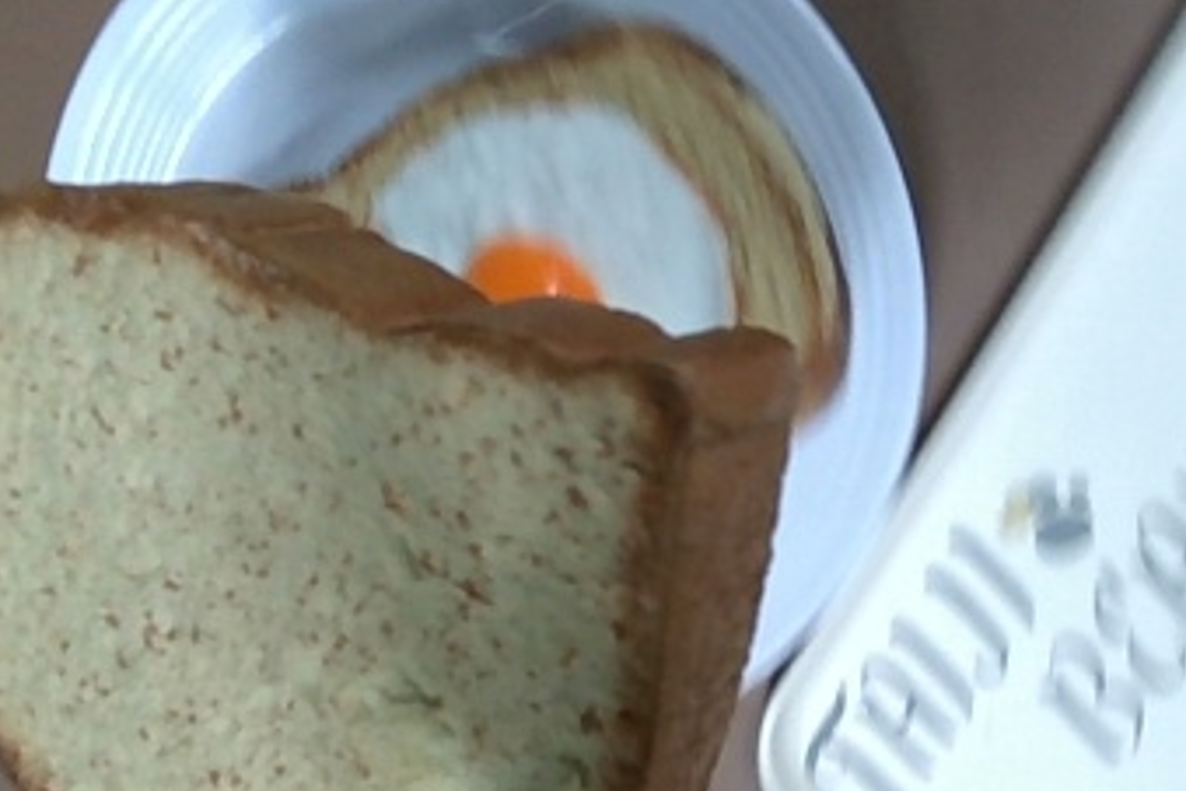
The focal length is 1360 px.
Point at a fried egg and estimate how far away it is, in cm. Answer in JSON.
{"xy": [530, 197], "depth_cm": 29.2}
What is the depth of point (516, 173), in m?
0.293
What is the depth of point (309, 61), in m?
0.320
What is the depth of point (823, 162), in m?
0.302
